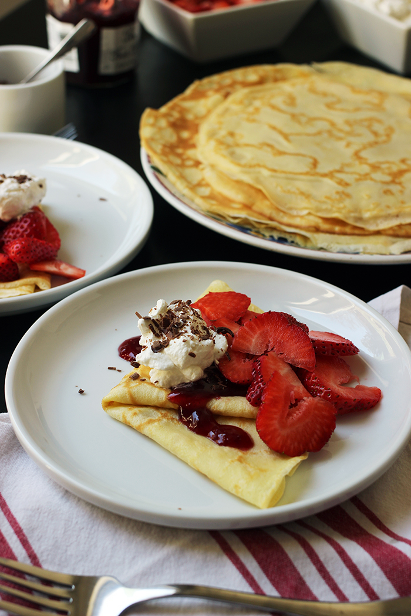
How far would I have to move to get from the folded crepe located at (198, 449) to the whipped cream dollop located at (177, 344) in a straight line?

5.5 cm

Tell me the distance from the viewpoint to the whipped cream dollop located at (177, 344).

43.0 cm

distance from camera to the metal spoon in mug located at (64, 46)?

69.0 cm

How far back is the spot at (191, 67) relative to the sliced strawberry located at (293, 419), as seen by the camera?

45.8 cm

